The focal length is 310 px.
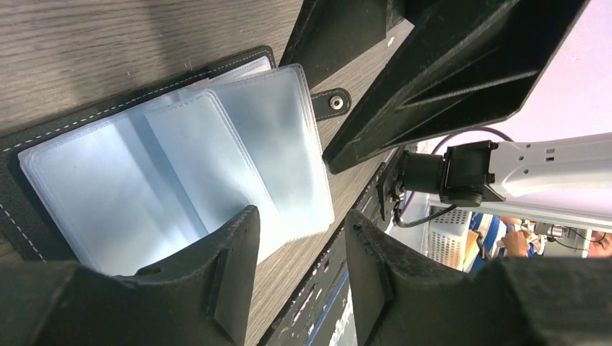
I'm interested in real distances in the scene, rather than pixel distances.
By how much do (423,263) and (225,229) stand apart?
6.6cm

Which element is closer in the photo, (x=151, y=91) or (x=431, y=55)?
(x=431, y=55)

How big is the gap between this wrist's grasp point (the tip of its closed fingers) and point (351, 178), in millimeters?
210

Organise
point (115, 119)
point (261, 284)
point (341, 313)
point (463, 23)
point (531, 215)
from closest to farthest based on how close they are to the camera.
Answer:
point (463, 23) < point (115, 119) < point (261, 284) < point (341, 313) < point (531, 215)

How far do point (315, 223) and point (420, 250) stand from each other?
0.76m

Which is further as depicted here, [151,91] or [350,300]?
[350,300]

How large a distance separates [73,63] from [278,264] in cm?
18.2

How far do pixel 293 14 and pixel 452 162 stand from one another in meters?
0.33

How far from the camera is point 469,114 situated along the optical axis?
0.406 ft

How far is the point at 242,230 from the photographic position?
11.0cm

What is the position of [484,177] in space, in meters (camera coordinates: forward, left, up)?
(0.403, -0.233, -0.003)

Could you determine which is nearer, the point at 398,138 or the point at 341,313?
the point at 398,138

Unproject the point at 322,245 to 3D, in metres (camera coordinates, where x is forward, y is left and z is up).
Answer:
(0.307, -0.017, -0.069)

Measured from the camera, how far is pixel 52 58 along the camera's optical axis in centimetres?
10.3

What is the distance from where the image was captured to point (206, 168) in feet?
0.44

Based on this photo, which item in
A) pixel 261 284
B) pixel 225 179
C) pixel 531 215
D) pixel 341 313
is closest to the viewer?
pixel 225 179

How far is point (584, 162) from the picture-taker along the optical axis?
32.6cm

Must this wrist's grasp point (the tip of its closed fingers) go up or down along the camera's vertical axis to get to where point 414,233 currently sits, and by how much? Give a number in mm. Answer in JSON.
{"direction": "down", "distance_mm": 118}

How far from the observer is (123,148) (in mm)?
118

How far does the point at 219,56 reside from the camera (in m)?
0.17

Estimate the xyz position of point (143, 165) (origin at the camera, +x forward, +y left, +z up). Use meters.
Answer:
(0.126, 0.066, 0.004)

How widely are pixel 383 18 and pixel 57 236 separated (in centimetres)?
15.8

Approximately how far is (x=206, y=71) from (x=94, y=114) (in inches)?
2.36

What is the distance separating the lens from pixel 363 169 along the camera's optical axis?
383 millimetres

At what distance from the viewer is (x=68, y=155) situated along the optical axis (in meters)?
0.10

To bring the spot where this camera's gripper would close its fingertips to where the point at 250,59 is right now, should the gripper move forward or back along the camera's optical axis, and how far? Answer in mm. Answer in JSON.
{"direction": "forward", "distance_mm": 32}

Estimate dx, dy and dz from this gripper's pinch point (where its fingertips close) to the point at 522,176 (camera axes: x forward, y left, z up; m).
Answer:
(0.221, -0.262, 0.016)
